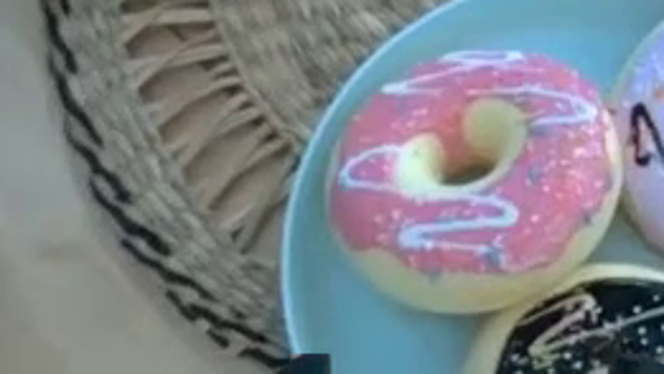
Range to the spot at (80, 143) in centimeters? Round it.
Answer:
29
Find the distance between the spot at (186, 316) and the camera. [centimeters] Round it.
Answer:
26
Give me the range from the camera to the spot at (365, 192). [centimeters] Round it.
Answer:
22
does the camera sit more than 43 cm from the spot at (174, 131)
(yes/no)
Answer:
no
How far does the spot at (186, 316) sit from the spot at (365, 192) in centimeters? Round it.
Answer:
8
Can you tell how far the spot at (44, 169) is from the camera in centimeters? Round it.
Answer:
29
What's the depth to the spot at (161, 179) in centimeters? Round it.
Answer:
28
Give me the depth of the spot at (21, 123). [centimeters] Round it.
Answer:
30
